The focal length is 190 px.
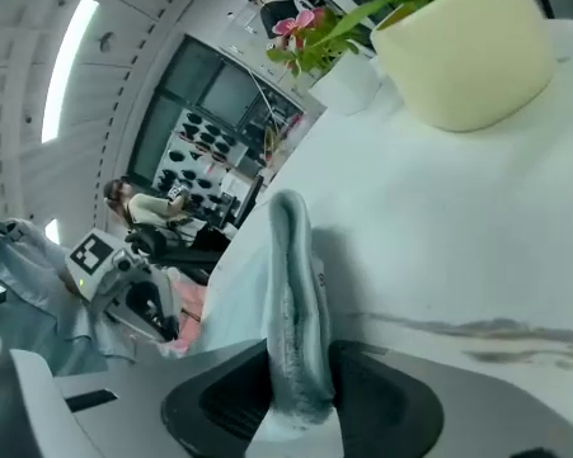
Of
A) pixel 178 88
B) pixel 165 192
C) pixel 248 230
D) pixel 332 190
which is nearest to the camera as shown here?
pixel 332 190

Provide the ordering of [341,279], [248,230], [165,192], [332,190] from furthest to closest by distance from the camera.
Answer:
1. [165,192]
2. [248,230]
3. [332,190]
4. [341,279]

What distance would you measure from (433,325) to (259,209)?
0.382 metres

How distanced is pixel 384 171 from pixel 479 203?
8.2cm

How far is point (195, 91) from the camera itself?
2571mm

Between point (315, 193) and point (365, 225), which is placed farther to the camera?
point (315, 193)

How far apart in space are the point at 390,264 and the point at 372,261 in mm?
13

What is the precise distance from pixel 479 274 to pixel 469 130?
0.314ft

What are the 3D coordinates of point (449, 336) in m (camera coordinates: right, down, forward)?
(0.068, 0.044, 0.056)

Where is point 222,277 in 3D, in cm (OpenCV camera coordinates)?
(-14.6, 10.8, 42.0)

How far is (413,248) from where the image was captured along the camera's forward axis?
92 millimetres

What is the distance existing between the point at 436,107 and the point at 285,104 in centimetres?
322.9

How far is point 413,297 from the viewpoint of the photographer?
0.258ft

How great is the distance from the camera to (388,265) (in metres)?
0.100

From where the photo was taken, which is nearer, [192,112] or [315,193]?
[315,193]

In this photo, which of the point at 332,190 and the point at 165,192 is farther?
the point at 165,192

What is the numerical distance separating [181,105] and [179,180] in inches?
50.78

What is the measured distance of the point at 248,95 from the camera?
265.3 centimetres

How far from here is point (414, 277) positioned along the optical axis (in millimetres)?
83

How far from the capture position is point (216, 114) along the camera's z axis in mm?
2788

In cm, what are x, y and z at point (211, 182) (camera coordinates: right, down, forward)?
(-135.9, -86.0, 339.1)

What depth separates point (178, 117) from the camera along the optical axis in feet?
9.033

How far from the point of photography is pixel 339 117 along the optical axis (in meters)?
0.289
